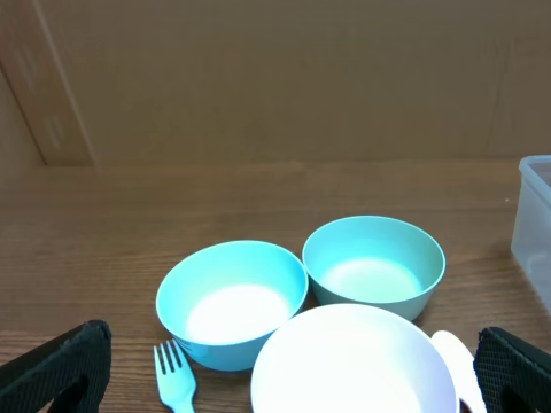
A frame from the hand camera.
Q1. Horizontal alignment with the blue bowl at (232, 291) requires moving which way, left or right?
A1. left

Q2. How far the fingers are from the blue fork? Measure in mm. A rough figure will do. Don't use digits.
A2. two hundred fifteen millimetres

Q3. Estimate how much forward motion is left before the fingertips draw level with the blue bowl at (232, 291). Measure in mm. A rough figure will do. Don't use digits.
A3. two hundred six millimetres

